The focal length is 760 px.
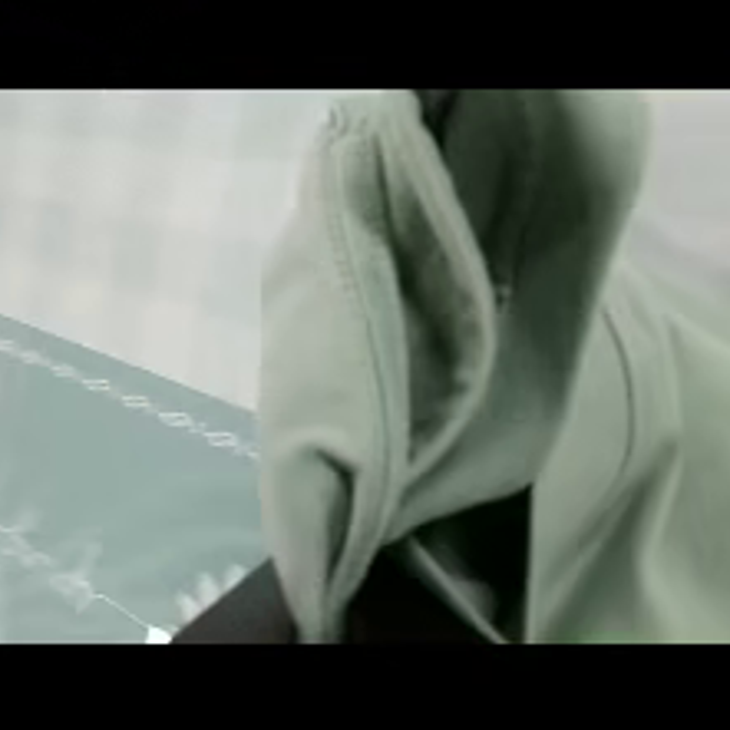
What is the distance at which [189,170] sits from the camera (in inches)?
16.35

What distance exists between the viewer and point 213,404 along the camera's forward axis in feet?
1.274

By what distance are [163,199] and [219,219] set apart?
0.167 ft

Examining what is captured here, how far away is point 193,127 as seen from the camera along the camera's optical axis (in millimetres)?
417

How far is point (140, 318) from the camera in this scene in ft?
1.413

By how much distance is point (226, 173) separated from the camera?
0.397 m

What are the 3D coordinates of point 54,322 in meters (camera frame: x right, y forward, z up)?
(-0.201, 0.482, 0.028)

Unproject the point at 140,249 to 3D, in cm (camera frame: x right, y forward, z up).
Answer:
(-13.0, 43.6, 6.7)

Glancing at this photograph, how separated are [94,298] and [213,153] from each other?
0.123 metres

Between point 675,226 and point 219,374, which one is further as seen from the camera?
point 219,374

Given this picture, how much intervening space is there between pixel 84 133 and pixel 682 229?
1.208 ft

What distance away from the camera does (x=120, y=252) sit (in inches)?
17.58

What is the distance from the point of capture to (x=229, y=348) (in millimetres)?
385

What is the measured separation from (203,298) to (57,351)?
13.6 cm

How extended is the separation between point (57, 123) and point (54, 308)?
0.402ft

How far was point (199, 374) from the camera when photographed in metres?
0.397

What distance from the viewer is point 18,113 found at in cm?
52.6

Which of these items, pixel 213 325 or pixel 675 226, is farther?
pixel 213 325

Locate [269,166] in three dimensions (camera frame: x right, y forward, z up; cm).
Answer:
(-4.7, 37.8, 9.8)
